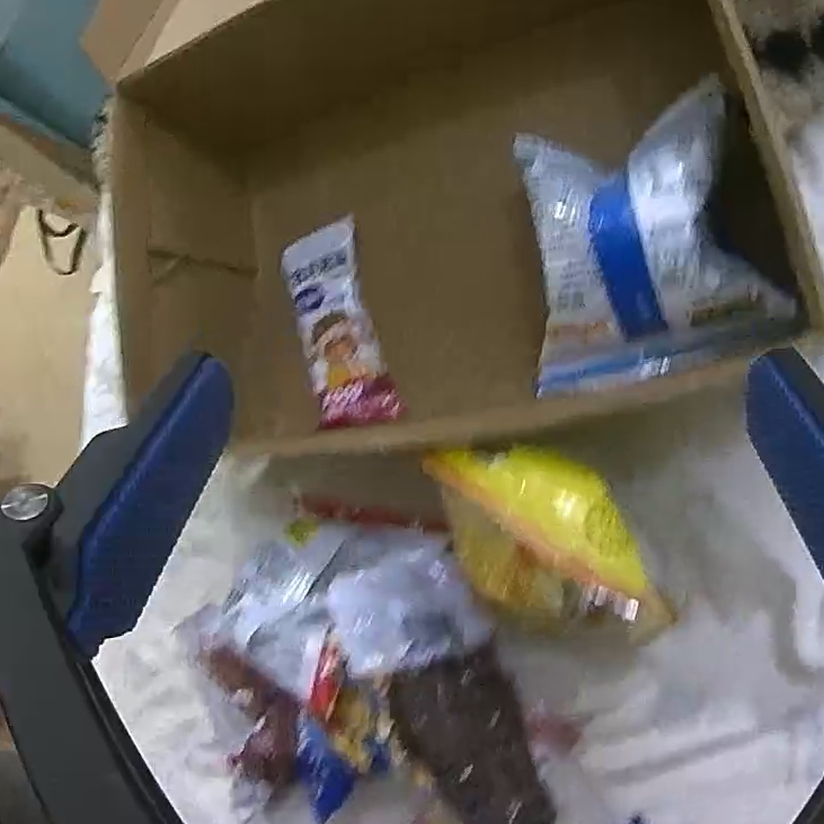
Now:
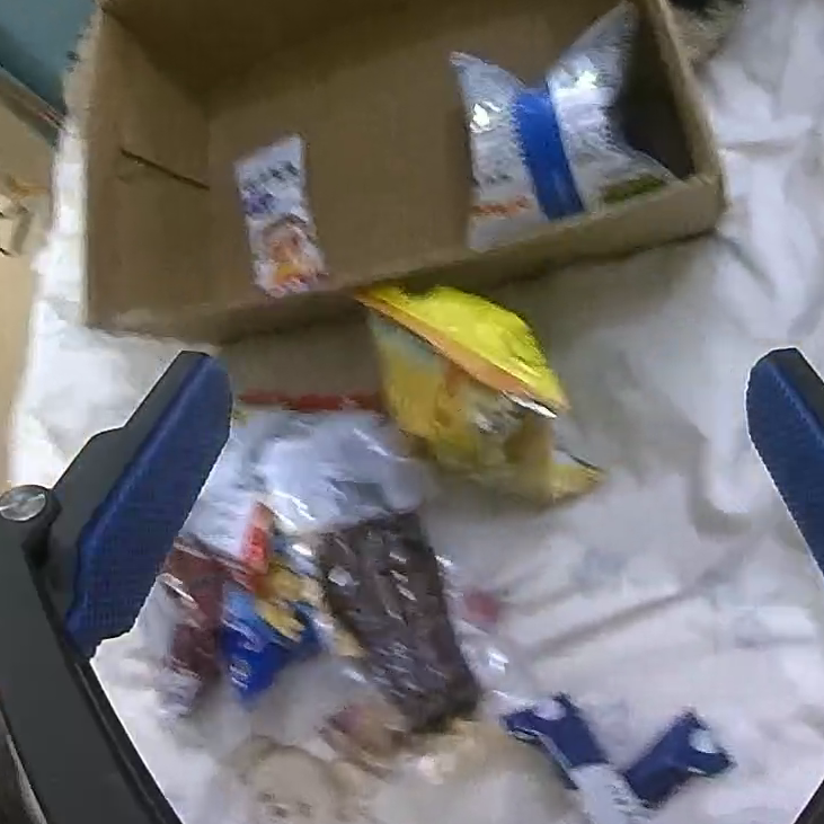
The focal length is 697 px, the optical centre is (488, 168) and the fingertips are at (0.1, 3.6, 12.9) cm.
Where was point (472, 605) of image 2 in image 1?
[548, 732]
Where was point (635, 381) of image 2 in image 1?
[720, 514]
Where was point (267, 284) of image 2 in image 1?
[321, 389]
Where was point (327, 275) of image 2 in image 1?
[386, 381]
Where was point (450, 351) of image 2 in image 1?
[524, 533]
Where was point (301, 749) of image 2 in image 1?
out of view
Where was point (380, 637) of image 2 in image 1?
[452, 768]
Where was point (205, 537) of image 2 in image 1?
[275, 671]
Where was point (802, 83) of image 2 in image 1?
out of view
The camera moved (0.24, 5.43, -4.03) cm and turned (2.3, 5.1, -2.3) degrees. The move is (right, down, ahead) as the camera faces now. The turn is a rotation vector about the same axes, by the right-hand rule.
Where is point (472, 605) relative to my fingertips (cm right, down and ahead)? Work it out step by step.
In image 1: (548, 732)
Lens distortion: too large to triangulate
Estimated depth: about 23.5 cm
Right of the camera: about -0.6 cm
Down from the camera: about 17.2 cm
From the fingertips = (right, down, depth) - fingertips = (-0.6, 17.2, 23.5) - (0.1, 3.6, 12.9) = (-0.7, 13.6, 10.6) cm
Between the fingers? no
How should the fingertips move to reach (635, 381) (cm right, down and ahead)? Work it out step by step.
In image 1: (720, 514)
Lens distortion: too large to triangulate
Estimated depth: about 25.6 cm
Right of the camera: about 5.7 cm
Down from the camera: about 8.2 cm
From the fingertips = (right, down, depth) - fingertips = (5.7, 8.2, 25.6) - (0.1, 3.6, 12.9) = (5.6, 4.6, 12.7) cm
Between the fingers? no
